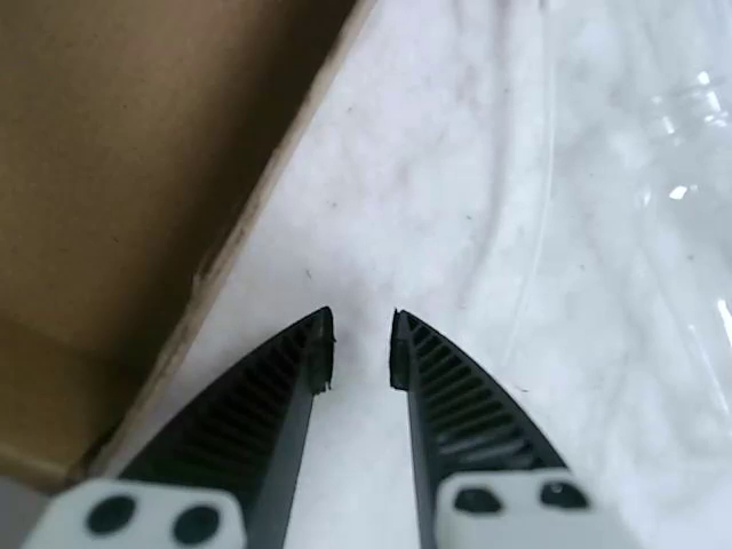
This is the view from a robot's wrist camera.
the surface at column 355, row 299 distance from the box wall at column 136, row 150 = 2.9 in
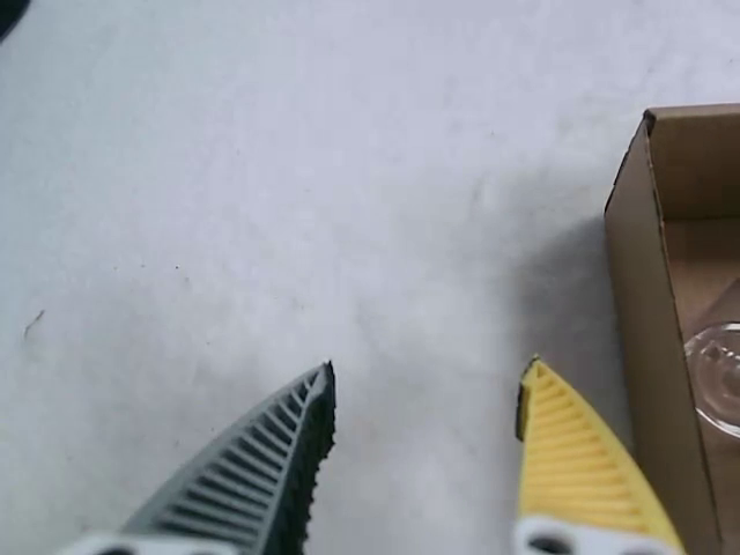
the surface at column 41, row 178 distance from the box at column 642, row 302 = 10.4 in
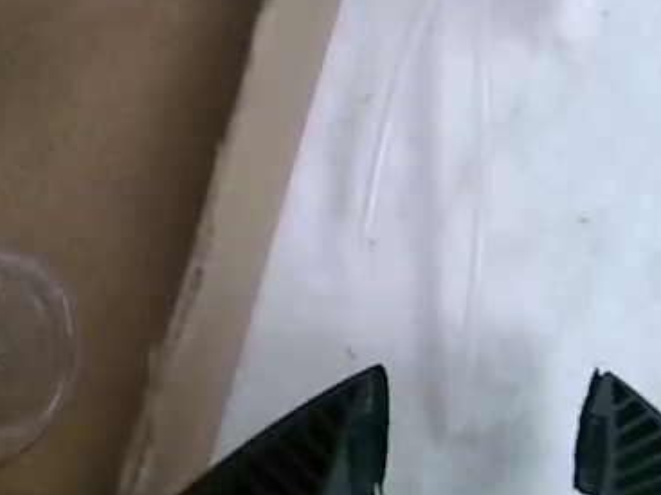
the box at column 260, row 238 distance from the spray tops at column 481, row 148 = 1.7 in
